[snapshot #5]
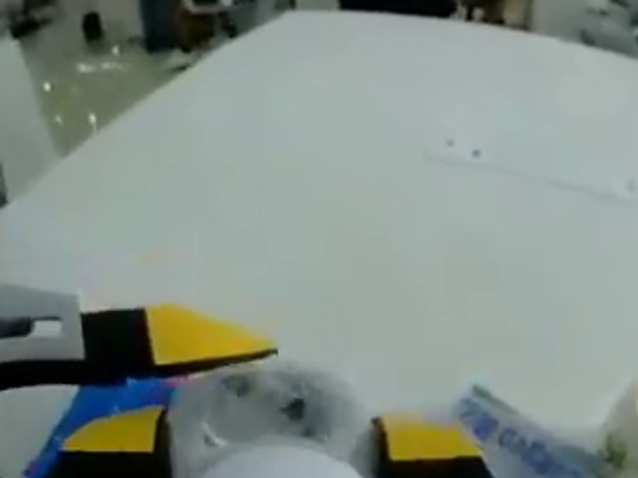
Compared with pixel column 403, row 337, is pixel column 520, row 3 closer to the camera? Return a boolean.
false

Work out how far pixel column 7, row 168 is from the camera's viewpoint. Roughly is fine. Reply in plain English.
The depth is 158 cm.

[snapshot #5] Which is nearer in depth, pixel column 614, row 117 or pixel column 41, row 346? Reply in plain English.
It looks like pixel column 41, row 346 is nearer.

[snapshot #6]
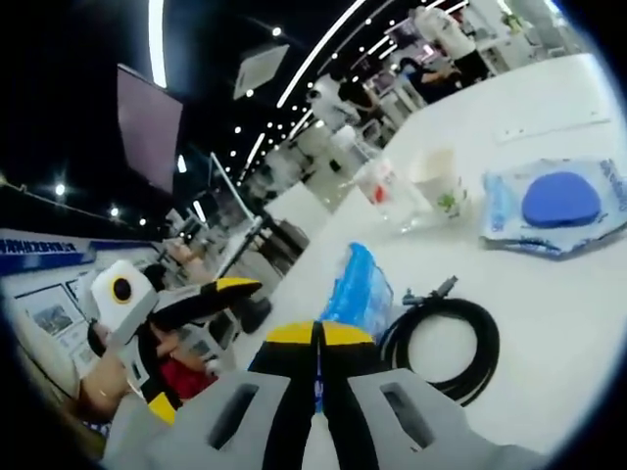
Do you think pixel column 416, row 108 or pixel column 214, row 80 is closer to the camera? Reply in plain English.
The closer one is pixel column 214, row 80.

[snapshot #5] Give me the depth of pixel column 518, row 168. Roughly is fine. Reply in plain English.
It's about 43 cm away.

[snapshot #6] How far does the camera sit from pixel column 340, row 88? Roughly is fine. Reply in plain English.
The depth is 263 cm.

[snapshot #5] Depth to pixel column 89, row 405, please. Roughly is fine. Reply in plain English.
Pixel column 89, row 405 sits about 20 cm away.

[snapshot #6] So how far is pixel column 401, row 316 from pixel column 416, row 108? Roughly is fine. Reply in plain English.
Close to 371 cm.

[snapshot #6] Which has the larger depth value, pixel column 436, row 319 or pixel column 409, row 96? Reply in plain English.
It would be pixel column 409, row 96.

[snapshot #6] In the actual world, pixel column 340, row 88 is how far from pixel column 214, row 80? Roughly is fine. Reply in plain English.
Around 192 cm.

